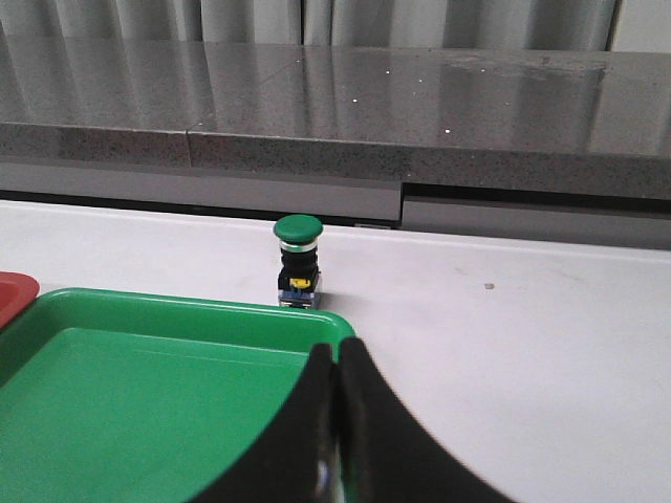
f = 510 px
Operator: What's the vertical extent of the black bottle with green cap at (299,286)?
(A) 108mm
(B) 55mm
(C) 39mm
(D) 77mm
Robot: (D) 77mm
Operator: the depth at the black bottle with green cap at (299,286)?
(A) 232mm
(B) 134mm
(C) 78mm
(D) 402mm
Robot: (D) 402mm
